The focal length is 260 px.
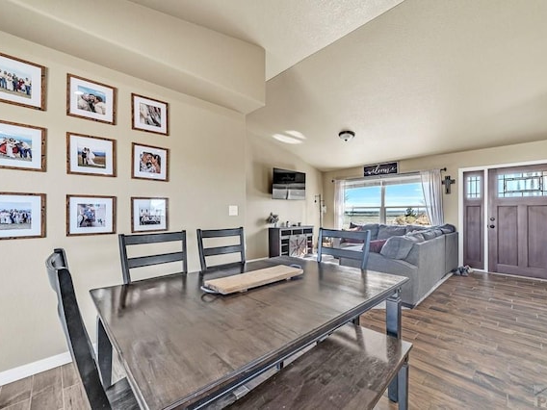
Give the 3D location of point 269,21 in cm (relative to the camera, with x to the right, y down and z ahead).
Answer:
(-4, -163, 231)

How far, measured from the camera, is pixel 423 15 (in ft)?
8.28

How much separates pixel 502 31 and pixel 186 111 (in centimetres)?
324

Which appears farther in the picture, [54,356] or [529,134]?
[529,134]

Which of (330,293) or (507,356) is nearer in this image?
(330,293)

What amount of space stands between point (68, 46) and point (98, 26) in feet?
1.07

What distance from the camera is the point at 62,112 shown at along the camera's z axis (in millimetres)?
1972

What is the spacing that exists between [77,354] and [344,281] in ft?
4.36

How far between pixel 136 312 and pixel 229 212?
204 centimetres

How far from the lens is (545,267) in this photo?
4.51m

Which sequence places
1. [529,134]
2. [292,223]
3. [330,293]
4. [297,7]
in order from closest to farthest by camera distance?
[330,293] < [297,7] < [529,134] < [292,223]

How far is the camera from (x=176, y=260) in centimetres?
182

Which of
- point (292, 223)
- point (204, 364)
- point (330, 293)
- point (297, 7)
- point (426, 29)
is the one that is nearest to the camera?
point (204, 364)

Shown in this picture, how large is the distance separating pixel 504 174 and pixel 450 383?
4625 mm

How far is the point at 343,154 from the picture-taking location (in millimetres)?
6060

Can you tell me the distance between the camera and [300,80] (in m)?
3.61

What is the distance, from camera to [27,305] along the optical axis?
1817mm

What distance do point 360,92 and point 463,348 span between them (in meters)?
3.21

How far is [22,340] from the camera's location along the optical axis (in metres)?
1.79

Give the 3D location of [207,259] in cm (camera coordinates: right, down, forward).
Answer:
(-76, 63, 295)

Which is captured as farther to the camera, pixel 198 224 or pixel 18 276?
pixel 198 224

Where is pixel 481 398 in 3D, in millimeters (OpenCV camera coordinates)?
(1312, 1225, 1688)

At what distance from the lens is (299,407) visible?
3.15 feet
